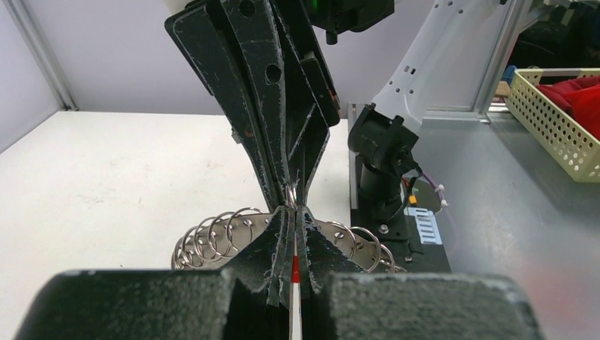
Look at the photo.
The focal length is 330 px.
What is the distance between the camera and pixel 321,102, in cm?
20.5cm
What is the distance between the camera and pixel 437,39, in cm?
41.3cm
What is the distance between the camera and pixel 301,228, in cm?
11.1cm
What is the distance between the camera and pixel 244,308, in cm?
4.2cm
